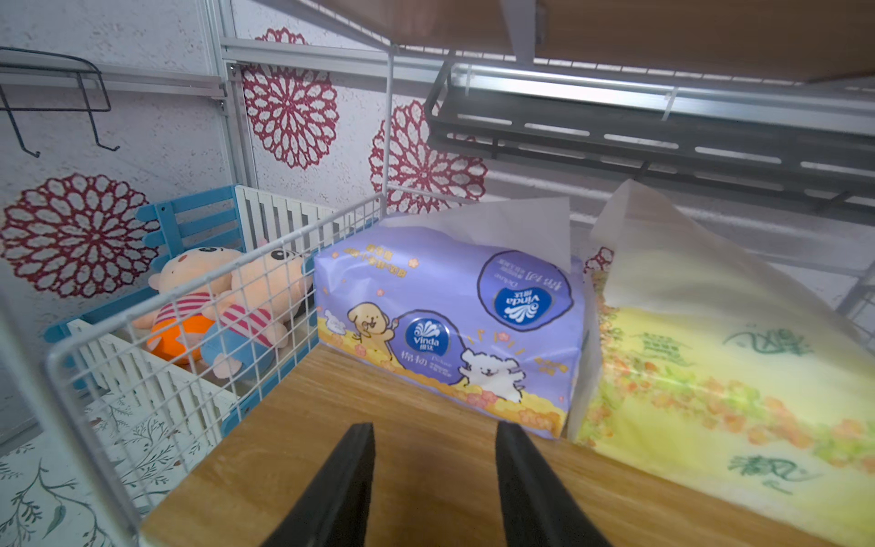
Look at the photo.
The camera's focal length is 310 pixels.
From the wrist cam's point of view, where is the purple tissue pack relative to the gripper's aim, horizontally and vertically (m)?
0.013 meters to the right and 0.004 meters up should do it.

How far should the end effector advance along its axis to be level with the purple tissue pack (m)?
About 0.058 meters along the axis.

